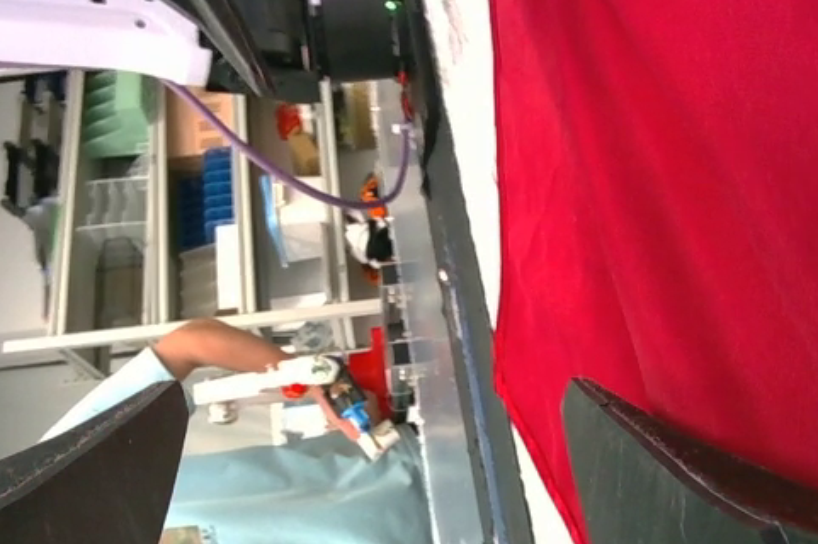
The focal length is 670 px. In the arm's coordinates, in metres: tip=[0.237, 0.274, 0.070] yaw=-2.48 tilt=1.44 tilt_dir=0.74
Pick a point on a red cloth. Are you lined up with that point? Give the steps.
Red cloth: at (718, 63)
Spot straight below the gripper: (637, 360)
Gap right in the image ~ -0.014 m, ignoring height (the point only appears right of the landing spot because of the viewpoint)
Gap up in the image ~ 0.068 m
Image right, in the arm's axes = (cos(yaw), sin(yaw)) = (cos(-2.48), sin(-2.48)) = (-0.789, -0.614)
Image up, in the arm's axes = (-sin(yaw), cos(yaw)) = (0.614, -0.789)
Move = gap right * image right + gap up * image up = -0.014 * (-0.789, -0.614) + 0.068 * (0.614, -0.789) = (0.053, -0.045) m
Target = tip + move = (0.237, 0.274) + (0.053, -0.045) = (0.290, 0.229) m
Length of the move = sqrt(0.053**2 + (-0.045)**2) = 0.070 m
Lined up (within 0.02 m)? 0.070 >= 0.02, so no
